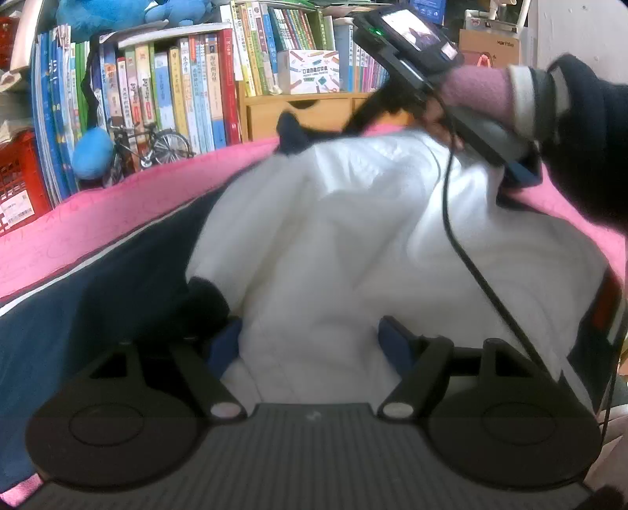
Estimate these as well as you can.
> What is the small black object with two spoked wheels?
It is a miniature model bicycle.
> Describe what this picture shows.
A black gripper is in front of a crumpled white and dark garment lying on a pink cover, with a gloved hand holding a cabled device above it and shelves of books in the background.
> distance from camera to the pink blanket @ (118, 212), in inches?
12.0 inches
